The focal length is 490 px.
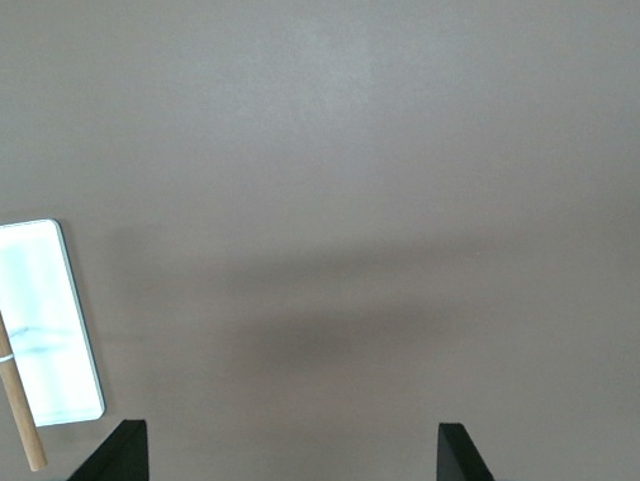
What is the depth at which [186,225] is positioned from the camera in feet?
1.779

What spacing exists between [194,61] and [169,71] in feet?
0.094

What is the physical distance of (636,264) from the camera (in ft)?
1.764

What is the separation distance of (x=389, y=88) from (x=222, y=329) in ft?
1.062

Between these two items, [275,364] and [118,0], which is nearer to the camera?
[118,0]

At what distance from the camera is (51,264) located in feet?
1.812

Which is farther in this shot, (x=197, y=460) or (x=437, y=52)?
(x=197, y=460)

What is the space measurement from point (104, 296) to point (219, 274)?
137mm

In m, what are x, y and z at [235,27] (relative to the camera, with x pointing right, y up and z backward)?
(-0.086, 0.215, -0.498)

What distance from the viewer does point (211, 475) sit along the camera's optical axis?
0.608 m

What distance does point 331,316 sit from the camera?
560 mm

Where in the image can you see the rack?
(3, 344)

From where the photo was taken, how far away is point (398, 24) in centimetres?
49.3

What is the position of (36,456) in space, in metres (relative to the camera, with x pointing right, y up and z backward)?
(-0.284, -0.216, -0.488)

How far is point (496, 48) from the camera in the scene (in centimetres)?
49.5

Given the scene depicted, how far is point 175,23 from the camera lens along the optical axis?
1.636 ft

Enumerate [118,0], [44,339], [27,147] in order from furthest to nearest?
[44,339] > [27,147] > [118,0]

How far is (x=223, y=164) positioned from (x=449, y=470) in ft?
1.448
